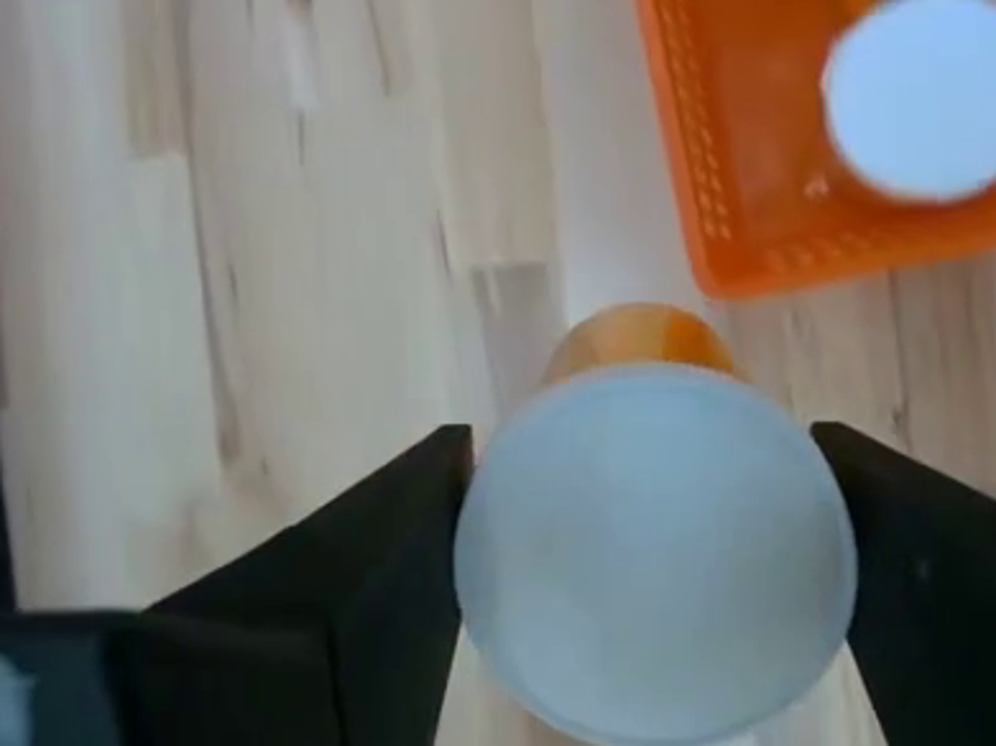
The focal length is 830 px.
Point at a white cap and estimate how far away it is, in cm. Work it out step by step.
Pixel: (657, 563)
Endpoints: (455, 555), (854, 555)
Apparent size = 854 − 455 = 399 px
Physical size ≈ 4.2 cm
Depth = focal length × physical size ÷ apparent size = 830 × 4.2 ÷ 399 = 8.7 cm
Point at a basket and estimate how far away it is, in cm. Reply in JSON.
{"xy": [787, 226], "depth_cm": 24.8}
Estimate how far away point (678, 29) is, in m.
0.217
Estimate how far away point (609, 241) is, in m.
0.261
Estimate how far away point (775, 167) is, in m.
0.248
